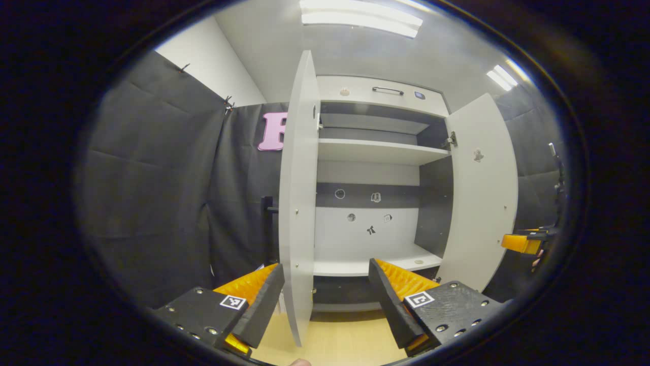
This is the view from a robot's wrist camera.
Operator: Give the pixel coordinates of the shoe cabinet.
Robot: (368,173)
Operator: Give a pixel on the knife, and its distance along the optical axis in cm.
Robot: This image doesn't seem to have a knife in it.
